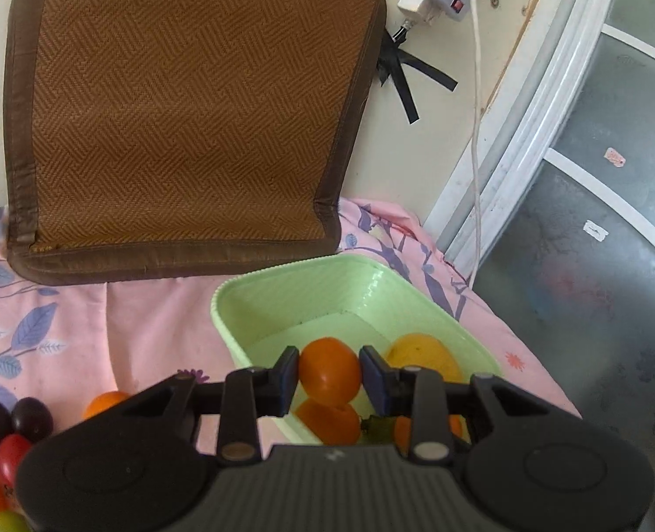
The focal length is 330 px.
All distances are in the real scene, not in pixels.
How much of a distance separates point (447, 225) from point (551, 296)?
0.229 metres

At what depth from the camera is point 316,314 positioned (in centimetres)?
27.5

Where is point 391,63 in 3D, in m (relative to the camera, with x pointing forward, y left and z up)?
(0.339, -0.076, 0.248)

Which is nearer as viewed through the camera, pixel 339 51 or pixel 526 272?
pixel 339 51

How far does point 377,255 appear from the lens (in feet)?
1.311

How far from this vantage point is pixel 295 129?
324 mm

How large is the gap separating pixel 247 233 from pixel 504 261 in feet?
1.379

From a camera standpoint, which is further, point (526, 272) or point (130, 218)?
point (526, 272)

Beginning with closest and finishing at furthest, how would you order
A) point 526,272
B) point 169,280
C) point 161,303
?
1. point 161,303
2. point 169,280
3. point 526,272

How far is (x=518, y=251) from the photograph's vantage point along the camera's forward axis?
0.477 m

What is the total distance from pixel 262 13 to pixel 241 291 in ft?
0.812

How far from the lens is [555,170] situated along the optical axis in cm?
40.9

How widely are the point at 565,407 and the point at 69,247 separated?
56.2 centimetres

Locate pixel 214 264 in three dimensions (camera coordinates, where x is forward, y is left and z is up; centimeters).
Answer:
(28.6, 10.4, 0.1)

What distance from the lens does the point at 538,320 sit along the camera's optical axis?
1.477ft

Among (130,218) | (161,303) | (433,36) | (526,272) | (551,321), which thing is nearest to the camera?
(161,303)

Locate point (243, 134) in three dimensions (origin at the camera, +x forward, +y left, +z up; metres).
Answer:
(0.300, 0.084, 0.131)

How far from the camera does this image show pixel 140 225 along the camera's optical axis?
27.8 cm

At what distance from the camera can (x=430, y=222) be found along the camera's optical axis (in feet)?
1.942

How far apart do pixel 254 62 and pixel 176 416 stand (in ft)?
0.982

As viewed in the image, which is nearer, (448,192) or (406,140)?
(406,140)

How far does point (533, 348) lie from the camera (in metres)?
0.457

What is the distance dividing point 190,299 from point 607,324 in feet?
1.769
